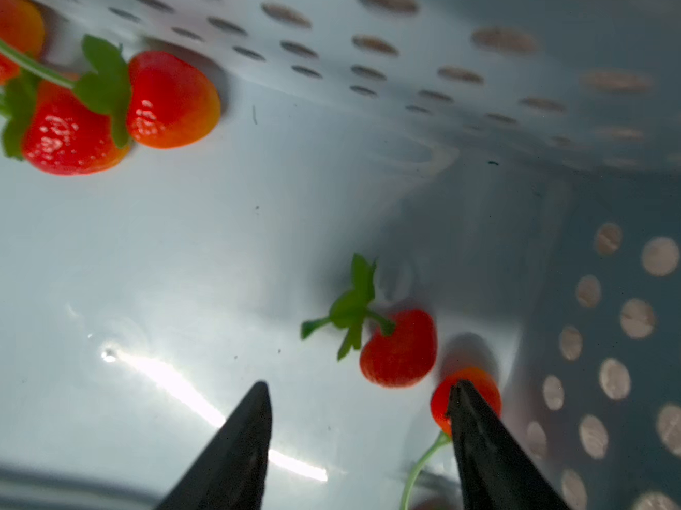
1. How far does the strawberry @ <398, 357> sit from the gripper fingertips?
Roughly 2.4cm.
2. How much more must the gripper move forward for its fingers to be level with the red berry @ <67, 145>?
Roughly 2.6cm.
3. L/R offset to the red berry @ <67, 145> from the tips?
8.1cm to the left.
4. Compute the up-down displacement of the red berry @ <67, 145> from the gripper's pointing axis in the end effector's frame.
6.0cm up.
